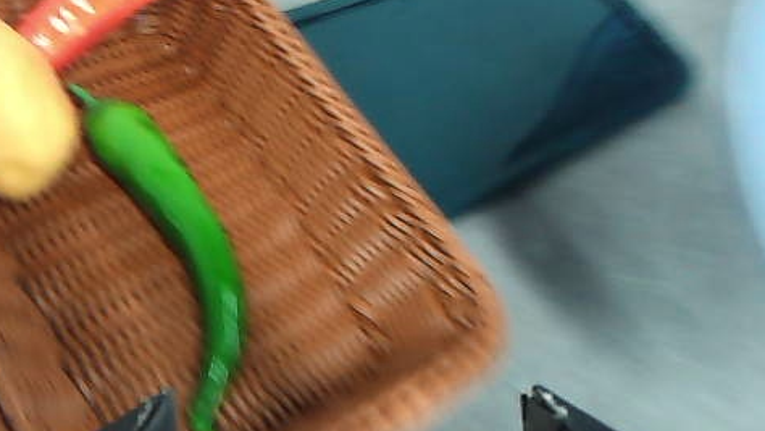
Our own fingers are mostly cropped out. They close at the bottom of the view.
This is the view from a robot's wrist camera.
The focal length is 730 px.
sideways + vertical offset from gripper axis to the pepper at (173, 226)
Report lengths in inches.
left 3.2 inches / down 1.1 inches
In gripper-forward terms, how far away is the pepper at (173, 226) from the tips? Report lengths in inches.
7.9 inches
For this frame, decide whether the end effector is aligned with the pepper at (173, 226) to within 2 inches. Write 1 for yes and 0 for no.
0
